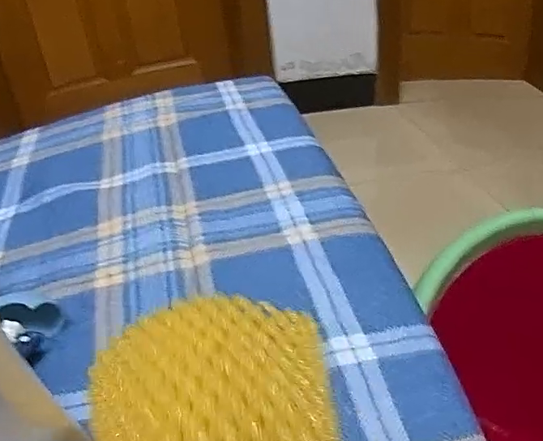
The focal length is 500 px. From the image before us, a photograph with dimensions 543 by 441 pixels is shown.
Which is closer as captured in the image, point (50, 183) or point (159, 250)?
point (159, 250)

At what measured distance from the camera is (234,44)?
1630 mm

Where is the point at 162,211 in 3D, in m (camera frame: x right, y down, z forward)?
(-0.053, -0.005, 0.245)

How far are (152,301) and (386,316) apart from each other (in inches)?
3.59

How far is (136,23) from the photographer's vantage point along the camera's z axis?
159.0 centimetres

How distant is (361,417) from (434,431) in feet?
0.079

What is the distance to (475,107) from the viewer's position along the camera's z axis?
1753mm

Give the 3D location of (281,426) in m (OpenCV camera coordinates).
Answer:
(0.003, 0.044, 0.101)

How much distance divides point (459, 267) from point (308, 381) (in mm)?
147

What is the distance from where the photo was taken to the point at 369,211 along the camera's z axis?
1.228 m

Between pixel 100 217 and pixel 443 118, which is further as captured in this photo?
pixel 443 118

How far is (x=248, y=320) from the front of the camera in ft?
0.413

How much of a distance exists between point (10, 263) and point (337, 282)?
15.9cm

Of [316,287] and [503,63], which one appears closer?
[316,287]

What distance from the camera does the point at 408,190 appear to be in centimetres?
129.8

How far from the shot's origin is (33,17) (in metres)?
1.473

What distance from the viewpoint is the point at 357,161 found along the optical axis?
1.421 m

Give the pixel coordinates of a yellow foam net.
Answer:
(219, 405)
